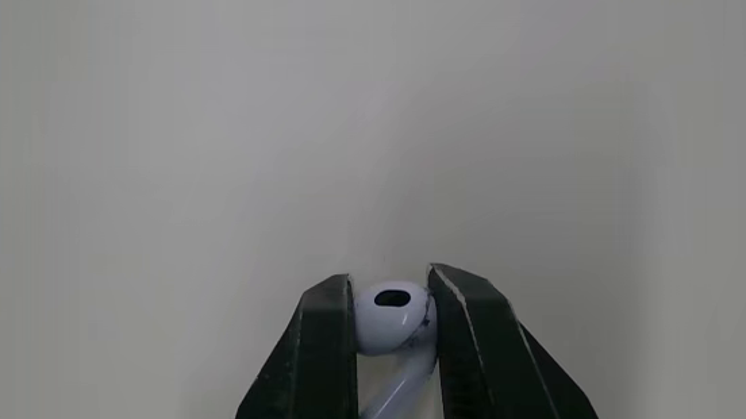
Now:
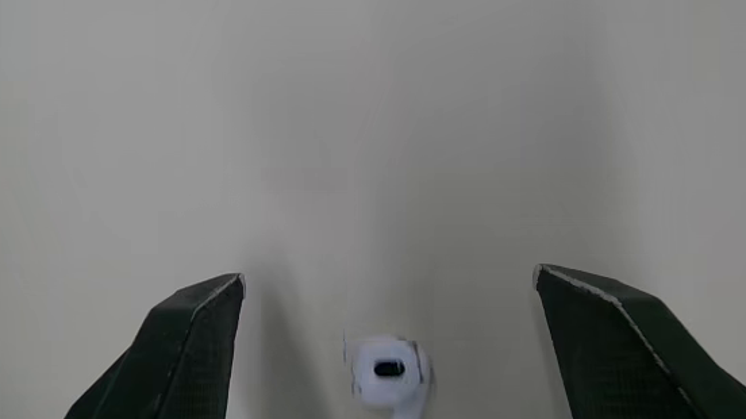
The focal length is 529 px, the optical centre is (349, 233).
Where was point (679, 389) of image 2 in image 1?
on the gripper
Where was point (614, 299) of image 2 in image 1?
on the gripper
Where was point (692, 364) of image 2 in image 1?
on the gripper
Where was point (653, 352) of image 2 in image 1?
on the gripper
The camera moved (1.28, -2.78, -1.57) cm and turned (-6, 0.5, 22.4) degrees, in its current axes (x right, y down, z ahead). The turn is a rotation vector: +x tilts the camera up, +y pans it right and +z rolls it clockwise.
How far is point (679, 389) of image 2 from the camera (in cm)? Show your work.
Match in image 1: it moves with the camera, so can't triangulate
Depth by eye ≈ 6.1 cm
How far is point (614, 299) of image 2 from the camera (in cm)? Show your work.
Match in image 1: it moves with the camera, so can't triangulate
Depth by eye ≈ 7.3 cm
